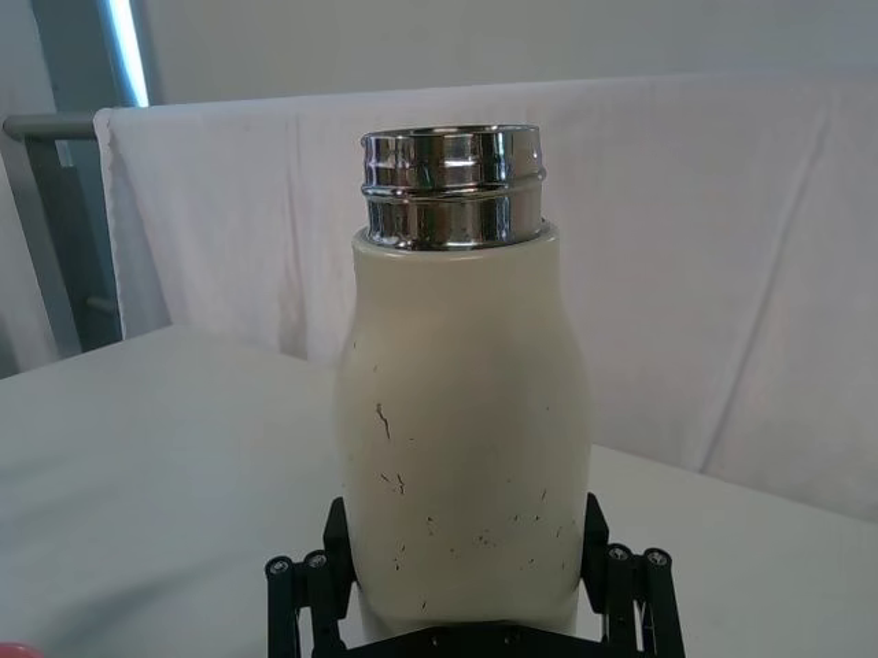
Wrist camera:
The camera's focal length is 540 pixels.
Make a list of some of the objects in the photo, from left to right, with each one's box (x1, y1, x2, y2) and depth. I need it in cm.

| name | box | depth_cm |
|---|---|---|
| grey metal pipe | [3, 112, 96, 141] | 91.8 |
| white cloth curtain | [96, 74, 878, 520] | 42.7 |

